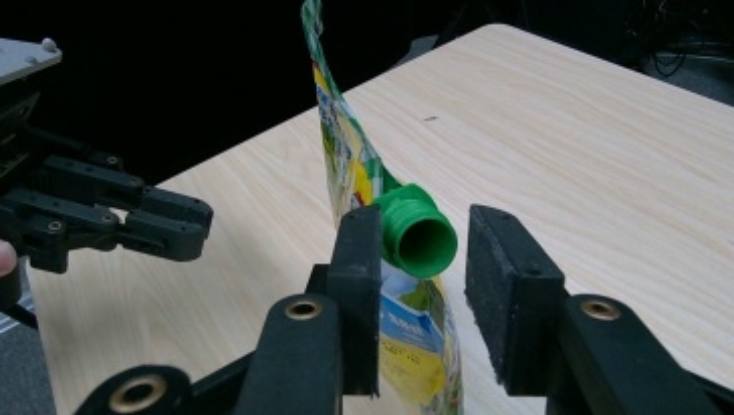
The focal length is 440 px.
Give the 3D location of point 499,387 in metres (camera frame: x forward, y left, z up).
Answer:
(0.254, -0.078, -0.107)

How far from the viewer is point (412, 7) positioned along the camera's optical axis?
1.46m

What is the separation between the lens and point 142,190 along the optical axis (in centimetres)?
26.1

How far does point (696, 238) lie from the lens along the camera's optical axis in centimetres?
30.7

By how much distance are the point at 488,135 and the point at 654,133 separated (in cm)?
14.9

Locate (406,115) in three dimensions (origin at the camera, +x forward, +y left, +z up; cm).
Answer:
(45.6, -4.1, 9.5)

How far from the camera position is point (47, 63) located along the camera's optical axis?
22.4 cm

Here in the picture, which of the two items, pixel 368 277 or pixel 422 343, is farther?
pixel 422 343

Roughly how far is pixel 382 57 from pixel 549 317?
1.51 metres

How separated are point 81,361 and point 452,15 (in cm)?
141.0

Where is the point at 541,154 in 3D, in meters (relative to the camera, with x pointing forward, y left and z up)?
(0.389, -0.158, 0.048)

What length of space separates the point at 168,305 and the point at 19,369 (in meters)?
1.00

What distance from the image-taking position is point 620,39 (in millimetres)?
1378

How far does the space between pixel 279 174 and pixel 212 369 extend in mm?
189

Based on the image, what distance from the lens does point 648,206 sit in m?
0.33

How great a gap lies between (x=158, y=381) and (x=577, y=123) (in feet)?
1.43

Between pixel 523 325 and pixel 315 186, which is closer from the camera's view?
pixel 523 325

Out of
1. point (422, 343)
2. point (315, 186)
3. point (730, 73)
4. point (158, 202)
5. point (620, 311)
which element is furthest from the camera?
point (730, 73)

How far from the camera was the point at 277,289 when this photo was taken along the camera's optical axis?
12.79 inches

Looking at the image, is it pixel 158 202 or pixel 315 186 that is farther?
pixel 315 186

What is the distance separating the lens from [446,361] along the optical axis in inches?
6.62

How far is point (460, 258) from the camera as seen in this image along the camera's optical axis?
32.2 cm

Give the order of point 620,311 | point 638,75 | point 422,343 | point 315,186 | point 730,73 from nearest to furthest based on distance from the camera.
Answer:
1. point 620,311
2. point 422,343
3. point 315,186
4. point 638,75
5. point 730,73
